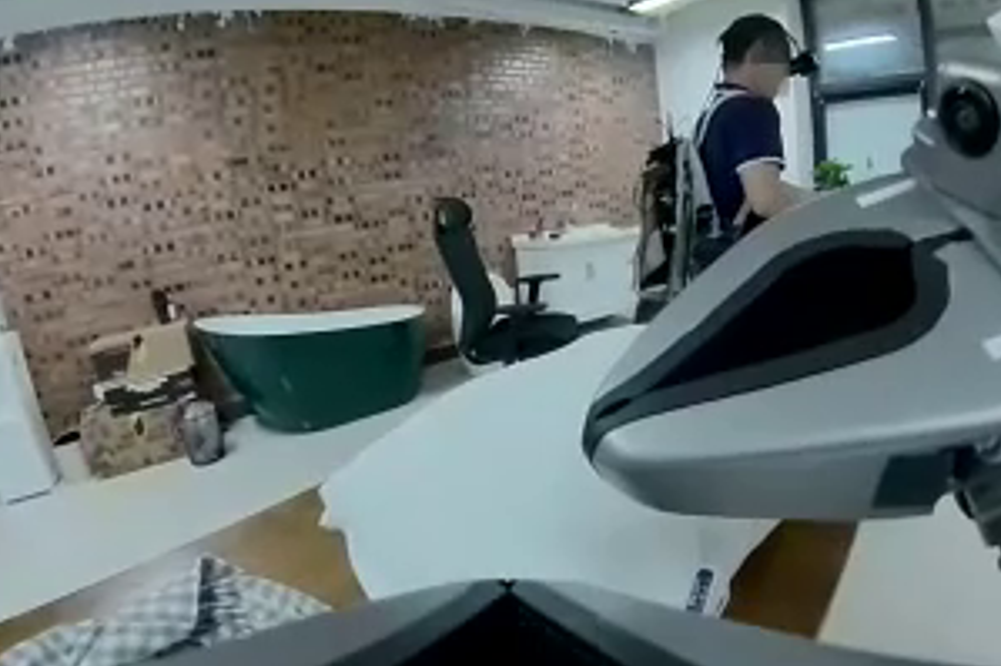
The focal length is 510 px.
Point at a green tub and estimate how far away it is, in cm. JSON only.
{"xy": [309, 363], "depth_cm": 255.2}
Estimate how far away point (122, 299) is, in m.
2.435
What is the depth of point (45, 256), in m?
2.157
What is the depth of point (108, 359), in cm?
218.8
